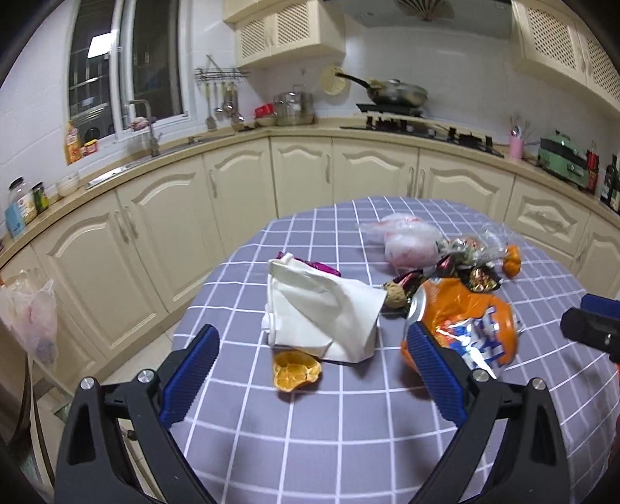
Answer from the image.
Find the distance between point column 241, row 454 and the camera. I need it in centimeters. 11.0 cm
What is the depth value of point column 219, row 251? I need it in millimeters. 1179 mm
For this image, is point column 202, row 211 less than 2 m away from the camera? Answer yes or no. Yes
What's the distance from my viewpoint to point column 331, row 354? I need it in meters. 0.172 m
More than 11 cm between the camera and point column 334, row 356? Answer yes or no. Yes
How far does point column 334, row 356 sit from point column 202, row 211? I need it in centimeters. 104.1 cm
